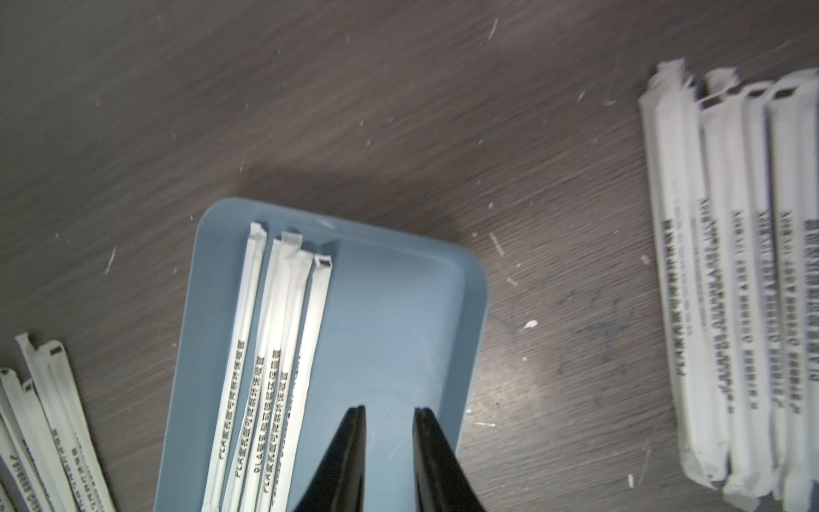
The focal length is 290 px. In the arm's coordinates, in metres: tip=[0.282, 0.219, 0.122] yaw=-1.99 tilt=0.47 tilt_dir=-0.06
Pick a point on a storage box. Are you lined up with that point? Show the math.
Storage box: pixel (398, 310)
Going straight down, the gripper lands at: (427, 330)
Error right in the image: about -0.021 m
Error up in the image: about 0.013 m
Image right, in the arm's axes = (cos(yaw), sin(yaw)) = (cos(-1.99), sin(-1.99)) = (-0.407, -0.913)
Image up, in the arm's axes = (-sin(yaw), cos(yaw)) = (0.913, -0.407)
Move = error right * image right + error up * image up = -0.021 * (-0.407, -0.913) + 0.013 * (0.913, -0.407) = (0.020, 0.014) m
Goal = tip + move = (0.282, 0.219) + (0.020, 0.014) = (0.302, 0.233) m
Length of the move = sqrt(0.020^2 + 0.014^2) = 0.024 m
Lined up (within 0.02 m)? 0.024 >= 0.02, so no
